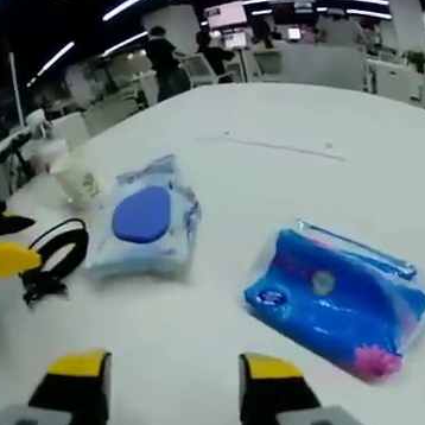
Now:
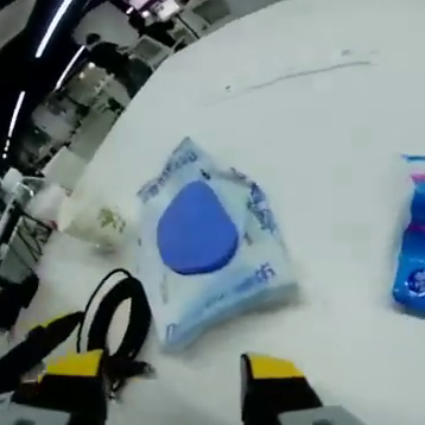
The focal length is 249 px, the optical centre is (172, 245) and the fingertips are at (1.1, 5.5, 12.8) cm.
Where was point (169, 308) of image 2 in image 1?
[98, 255]
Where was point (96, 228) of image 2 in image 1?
[78, 184]
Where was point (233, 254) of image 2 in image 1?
[158, 238]
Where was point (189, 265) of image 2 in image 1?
[126, 233]
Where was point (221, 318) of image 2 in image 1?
[129, 274]
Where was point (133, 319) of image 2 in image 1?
[69, 256]
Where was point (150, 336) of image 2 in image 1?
[76, 269]
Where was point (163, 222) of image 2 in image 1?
[124, 202]
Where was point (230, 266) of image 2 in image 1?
[152, 244]
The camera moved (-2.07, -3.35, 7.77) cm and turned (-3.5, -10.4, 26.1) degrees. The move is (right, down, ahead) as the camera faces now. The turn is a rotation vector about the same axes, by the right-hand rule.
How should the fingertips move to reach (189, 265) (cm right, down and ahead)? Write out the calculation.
Same point in image 1: (126, 233)
Lens distortion: small
Corrected for the turn = (126, 233) rotated by (3.5, 10.4, -26.1) degrees = (166, 230)
Disparity in y = 230 - 265 = -35 px
Pixels from centre = 230 - 245 = -15 px
Depth = (focal length * move down - pixels from centre * move ahead) / disparity = (249 * (-3.35) - (-15) * 7.77) / (-35) = (-834.15 - (-116.55)) / (-35) = -717.6 / (-35) = 20.5 cm
Right of the camera = (x - centre x) * depth / focal length = (189 - 172) * 20.5 / 249 = 1.4 cm
Down from the camera = (y - centre y) * depth / focal length = (265 - 245) * 20.5 / 249 = 1.6 cm
From the fingertips = (right, down, depth) - fingertips = (1.4, 1.6, 20.5) - (1.1, 5.5, 12.8) = (0.3, -3.9, 7.7) cm
Between the fingers? no
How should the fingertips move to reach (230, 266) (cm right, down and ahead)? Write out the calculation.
Same point in image 1: (152, 244)
Lens distortion: small
Corrected for the turn = (152, 244) rotated by (3.5, 10.4, -26.1) degrees = (194, 228)
Disparity in y = 228 - 266 = -38 px
Pixels from centre = 228 - 245 = -17 px
Depth = (focal length * move down - pixels from centre * move ahead) / disparity = (249 * (-3.35) - (-17) * 7.77) / (-38) = (-834.15 - (-132.09)) / (-38) = -702.06 / (-38) = 18.5 cm
Right of the camera = (x - centre x) * depth / focal length = (230 - 172) * 18.5 / 249 = 4.3 cm
Down from the camera = (y - centre y) * depth / focal length = (266 - 245) * 18.5 / 249 = 1.6 cm
From the fingertips = (right, down, depth) - fingertips = (4.3, 1.6, 18.5) - (1.1, 5.5, 12.8) = (3.2, -3.9, 5.7) cm
Between the fingers? no
